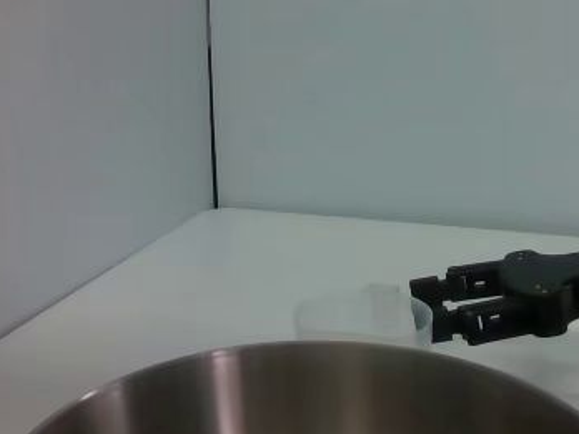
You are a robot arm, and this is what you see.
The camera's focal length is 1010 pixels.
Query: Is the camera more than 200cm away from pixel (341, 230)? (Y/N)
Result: N
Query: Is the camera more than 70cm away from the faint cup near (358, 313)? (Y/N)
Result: N
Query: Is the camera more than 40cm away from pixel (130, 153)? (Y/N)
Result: Y
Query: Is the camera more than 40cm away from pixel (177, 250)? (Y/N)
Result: Y
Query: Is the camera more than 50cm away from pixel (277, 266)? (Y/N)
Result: Y
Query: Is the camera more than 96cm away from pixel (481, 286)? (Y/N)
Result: N
